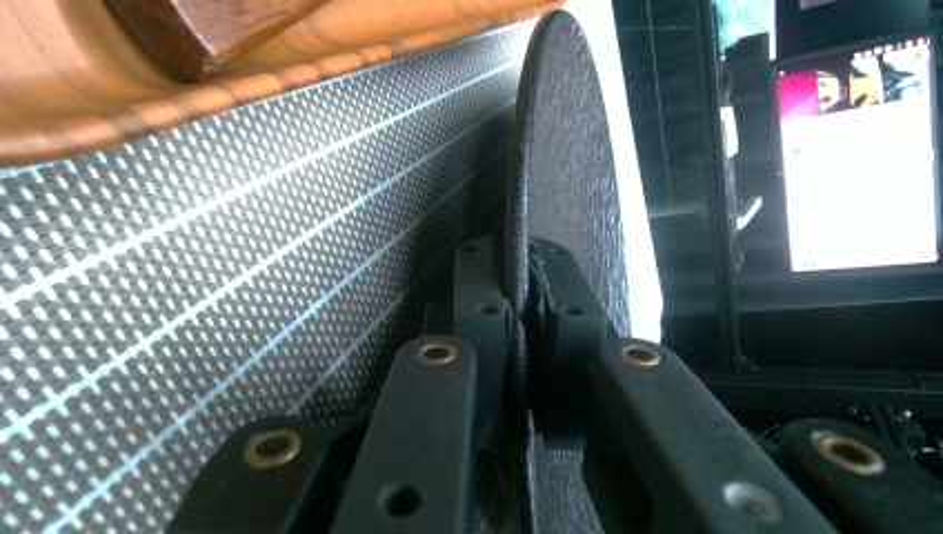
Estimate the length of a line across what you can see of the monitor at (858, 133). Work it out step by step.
Physical size ≈ 63.1 cm
Edge pixels: (854, 49), (866, 265)
Size in pixels = √((866 − 854)² + (265 − 49)²) = 216 px
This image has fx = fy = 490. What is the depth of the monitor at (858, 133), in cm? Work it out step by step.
Depth = focal length × physical size ÷ size in pixels = 490 × 63.1 ÷ 216 = 143.1 cm
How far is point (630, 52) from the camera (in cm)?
170.2
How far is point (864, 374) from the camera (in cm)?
126.6
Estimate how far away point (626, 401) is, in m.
0.063
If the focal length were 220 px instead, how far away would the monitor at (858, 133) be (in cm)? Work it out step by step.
Depth = focal length × physical size ÷ size in pixels = 220 × 63.1 ÷ 216 = 64.3 cm
